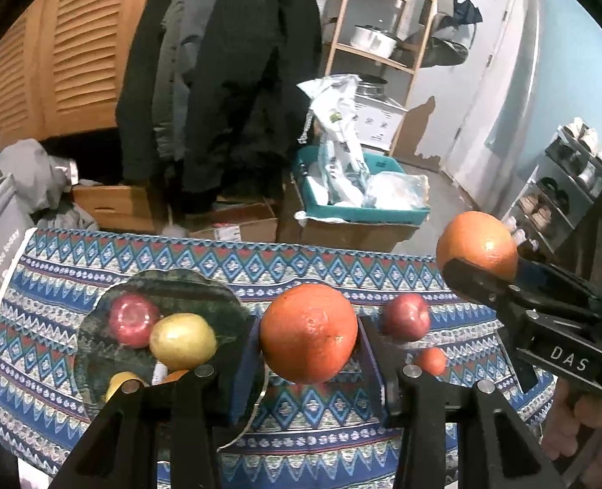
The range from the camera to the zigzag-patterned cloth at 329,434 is 224 mm.
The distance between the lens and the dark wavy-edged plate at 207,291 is 330 mm.
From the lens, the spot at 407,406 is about 59 mm away.
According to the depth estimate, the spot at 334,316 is 100 mm from the camera.
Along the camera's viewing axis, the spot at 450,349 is 358 mm out.
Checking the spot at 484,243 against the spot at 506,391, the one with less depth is the spot at 484,243.
